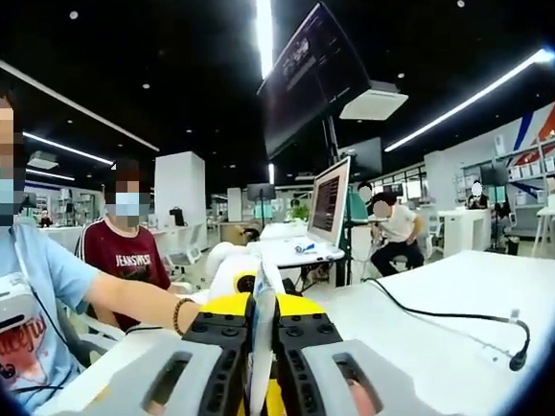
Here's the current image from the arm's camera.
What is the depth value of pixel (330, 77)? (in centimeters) It's roughly 44.4 centimeters from the lens.
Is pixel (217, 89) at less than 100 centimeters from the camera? no
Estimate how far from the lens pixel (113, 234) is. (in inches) That's 19.8 inches.
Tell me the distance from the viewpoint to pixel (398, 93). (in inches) The depth is 86.6 inches.
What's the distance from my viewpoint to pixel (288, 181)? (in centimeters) 519.5 centimeters or so.
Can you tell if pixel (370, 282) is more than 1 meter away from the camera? no
